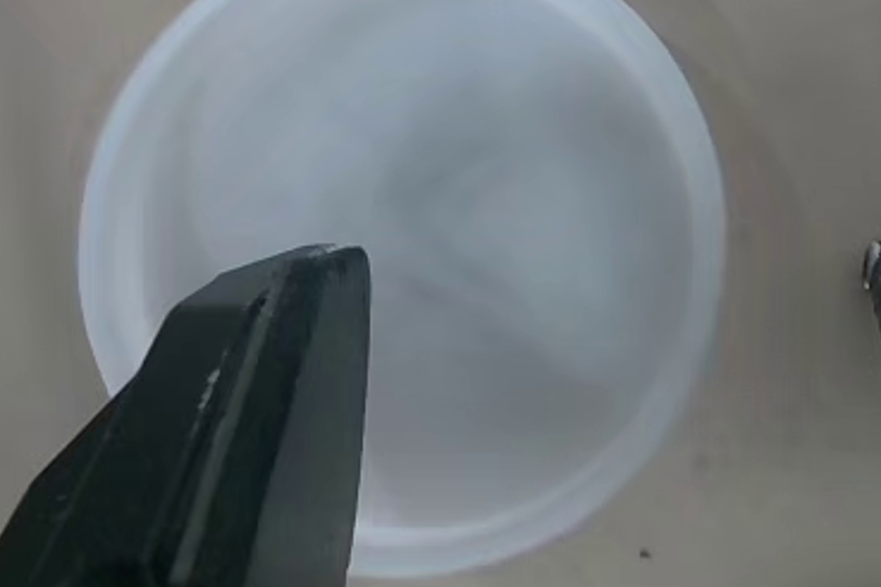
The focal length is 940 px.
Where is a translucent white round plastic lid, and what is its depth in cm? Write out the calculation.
Location: (426, 94)
Opposite edges: (158, 39), (671, 421)
Apparent size = sqrt((671 - 158)^2 + (421 - 39)^2) = 640 px
Actual size ≈ 6.8 cm
Distance = focal length * actual size / apparent size = 940 * 6.8 / 640 = 10.0 cm
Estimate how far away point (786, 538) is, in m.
0.096
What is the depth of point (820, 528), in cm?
9.5
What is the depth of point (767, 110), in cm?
10.0
